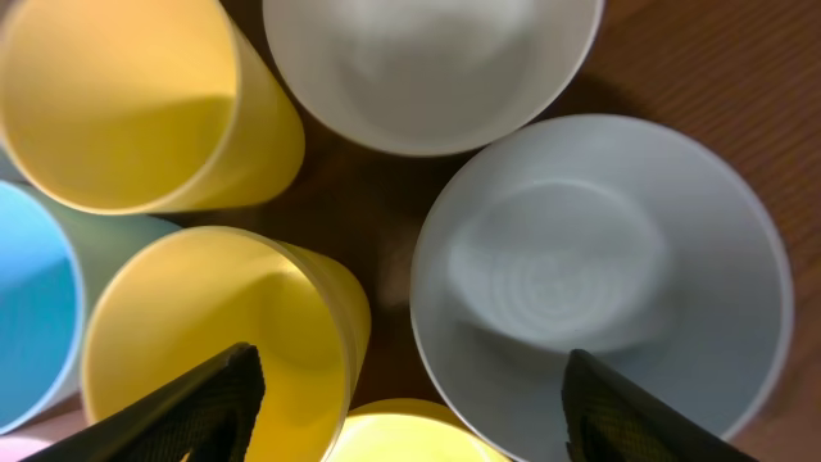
Viewed through the wrist-mounted camera, the white cup near (423, 75) is displaced vertically from the gripper's boresight by 56 mm up.
The lateral correction needed for the yellow bowl near (221, 288) is to the left.
Counting only the direction the gripper points, the yellow bowl near (221, 288) is ahead of the jaw tips by 63 mm.
In the gripper's forward direction, the gap from the tips to the white cup near (423, 75) measures 127 mm.
Lining my fingers up with the white cup near (423, 75) takes a sideways move of 7 mm right.
